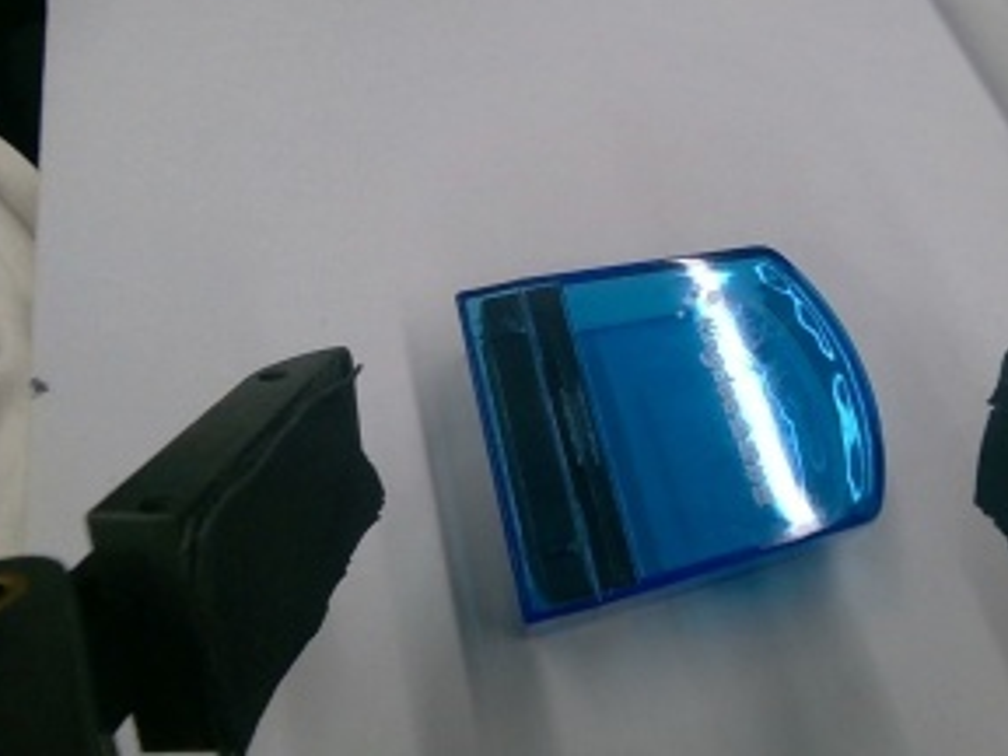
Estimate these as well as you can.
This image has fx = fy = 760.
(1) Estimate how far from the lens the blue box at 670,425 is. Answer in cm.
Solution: 11.0
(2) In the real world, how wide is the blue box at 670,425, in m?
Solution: 0.058
